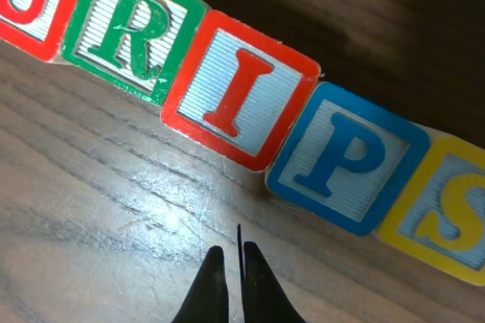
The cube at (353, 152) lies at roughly 8 cm from the camera.
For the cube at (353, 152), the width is 3 cm.
